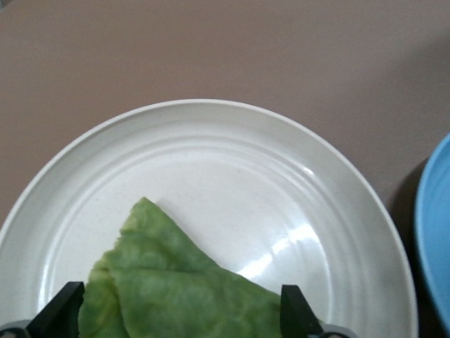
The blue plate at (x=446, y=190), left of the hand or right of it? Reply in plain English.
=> To center on the blue plate at (x=446, y=190), the arm must translate right.
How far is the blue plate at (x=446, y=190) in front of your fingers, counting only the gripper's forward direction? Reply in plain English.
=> In the gripper's forward direction, the gap from the tips to the blue plate at (x=446, y=190) measures 2.3 centimeters.
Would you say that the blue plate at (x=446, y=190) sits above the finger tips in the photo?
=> Yes.
